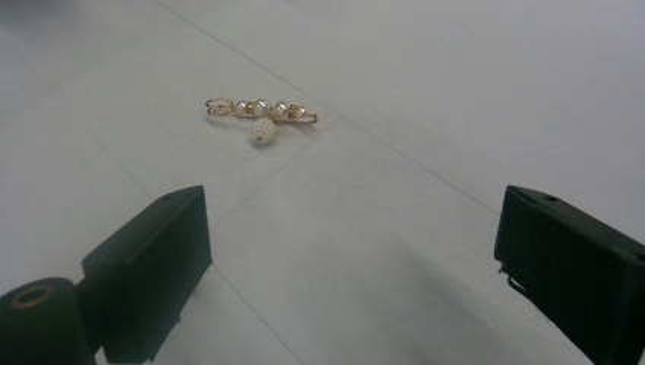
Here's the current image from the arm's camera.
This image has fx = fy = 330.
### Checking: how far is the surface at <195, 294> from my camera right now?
Depth: 124 mm.

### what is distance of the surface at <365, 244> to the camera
I'd estimate 133 mm.

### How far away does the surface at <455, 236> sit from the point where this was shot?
Approximately 133 mm.

